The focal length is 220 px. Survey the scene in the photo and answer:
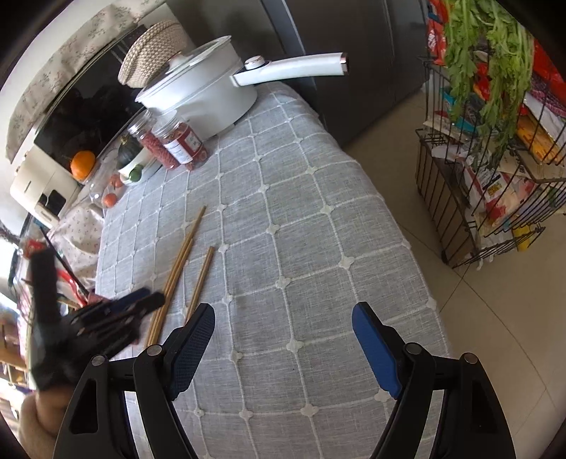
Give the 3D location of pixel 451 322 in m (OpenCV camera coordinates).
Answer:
(0.403, 0.178, 0.389)

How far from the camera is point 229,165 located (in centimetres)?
34.4

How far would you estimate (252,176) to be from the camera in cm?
31.5

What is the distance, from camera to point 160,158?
37.5 cm

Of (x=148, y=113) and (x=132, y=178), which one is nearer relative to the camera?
(x=148, y=113)

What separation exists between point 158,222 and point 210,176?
129 mm

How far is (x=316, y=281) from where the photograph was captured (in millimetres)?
221

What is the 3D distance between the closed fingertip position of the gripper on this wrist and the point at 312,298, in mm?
92

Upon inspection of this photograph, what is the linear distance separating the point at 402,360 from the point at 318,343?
0.14 metres

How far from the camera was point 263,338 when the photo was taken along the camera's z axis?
0.22m

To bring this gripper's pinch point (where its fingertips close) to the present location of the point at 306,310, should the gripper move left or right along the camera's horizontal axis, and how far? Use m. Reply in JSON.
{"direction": "right", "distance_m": 0.021}

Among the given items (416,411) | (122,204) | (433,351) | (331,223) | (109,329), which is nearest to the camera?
(416,411)

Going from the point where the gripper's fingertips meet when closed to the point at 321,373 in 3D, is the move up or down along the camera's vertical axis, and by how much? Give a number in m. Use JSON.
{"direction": "down", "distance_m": 0.082}

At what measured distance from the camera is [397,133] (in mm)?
614

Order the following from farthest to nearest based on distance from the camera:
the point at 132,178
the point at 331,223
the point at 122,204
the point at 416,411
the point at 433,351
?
1. the point at 122,204
2. the point at 132,178
3. the point at 331,223
4. the point at 433,351
5. the point at 416,411

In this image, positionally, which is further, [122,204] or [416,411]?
[122,204]

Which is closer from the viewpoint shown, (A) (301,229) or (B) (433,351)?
(B) (433,351)

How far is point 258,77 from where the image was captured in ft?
0.95

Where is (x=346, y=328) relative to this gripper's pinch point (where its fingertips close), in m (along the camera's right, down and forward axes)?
(0.058, 0.040, 0.062)

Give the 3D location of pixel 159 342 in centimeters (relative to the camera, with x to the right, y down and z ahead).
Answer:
(-18.0, 13.5, 25.5)

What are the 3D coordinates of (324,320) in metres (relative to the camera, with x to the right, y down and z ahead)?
(0.039, 0.070, 0.202)

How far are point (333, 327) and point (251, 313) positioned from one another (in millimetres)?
90

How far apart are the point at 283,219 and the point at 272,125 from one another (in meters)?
0.21

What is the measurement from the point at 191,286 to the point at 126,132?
0.56m

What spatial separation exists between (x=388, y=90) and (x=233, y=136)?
0.62 meters

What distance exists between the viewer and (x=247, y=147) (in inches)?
13.63

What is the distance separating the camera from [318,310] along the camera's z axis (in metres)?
0.21
